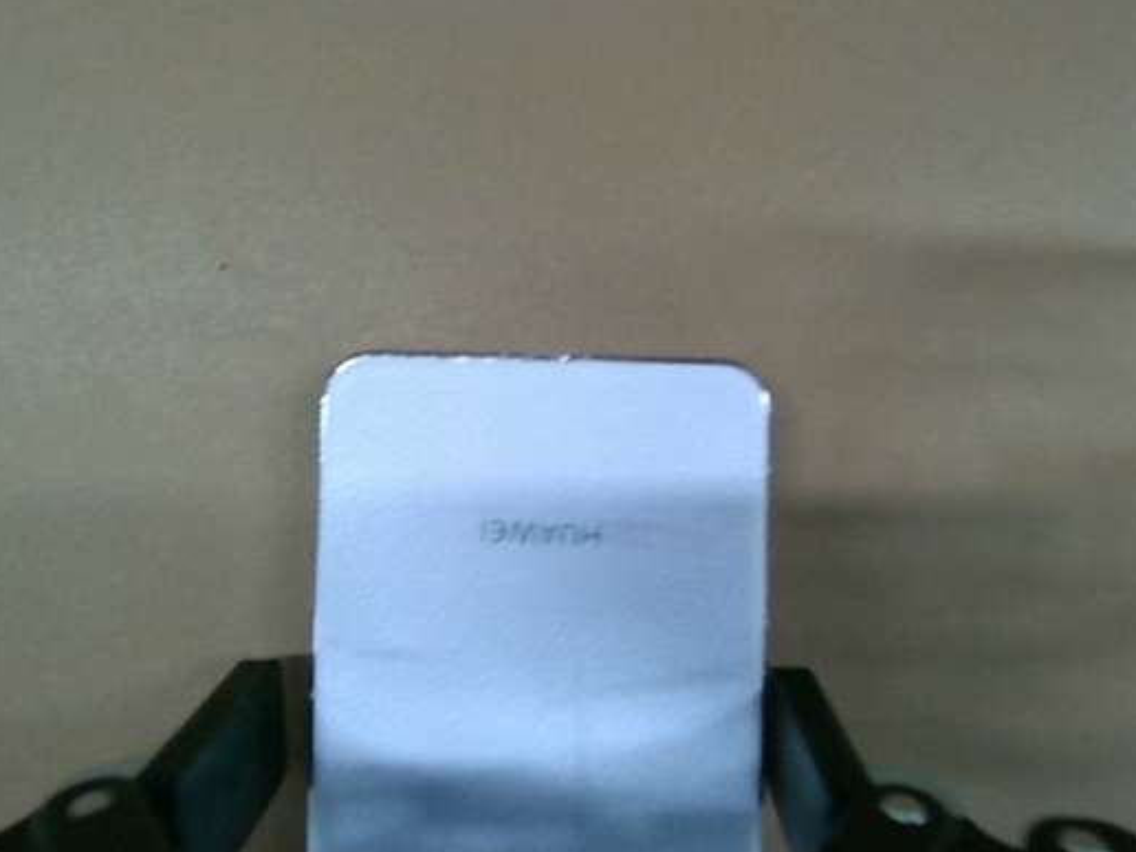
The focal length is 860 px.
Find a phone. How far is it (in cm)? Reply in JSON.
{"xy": [538, 619], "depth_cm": 13.9}
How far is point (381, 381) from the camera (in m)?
0.14
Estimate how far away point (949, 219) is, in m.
0.17
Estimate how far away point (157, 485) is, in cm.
15.2
